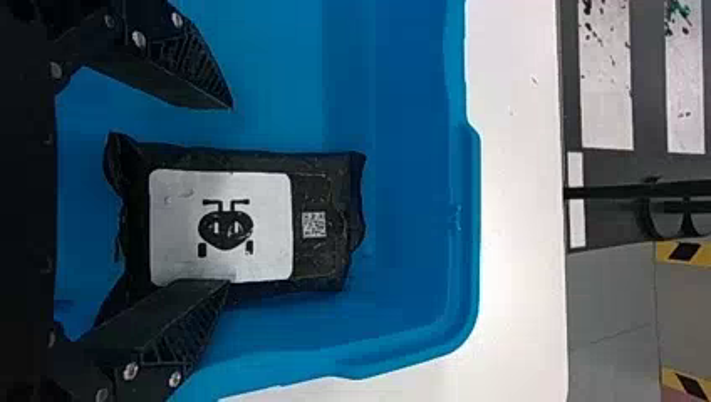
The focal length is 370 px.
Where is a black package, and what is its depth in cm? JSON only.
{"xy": [245, 216], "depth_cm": 18.0}
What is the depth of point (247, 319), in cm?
17.4
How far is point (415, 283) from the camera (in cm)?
21.5
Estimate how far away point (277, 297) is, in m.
0.202
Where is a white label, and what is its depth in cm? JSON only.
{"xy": [220, 211], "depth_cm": 17.5}
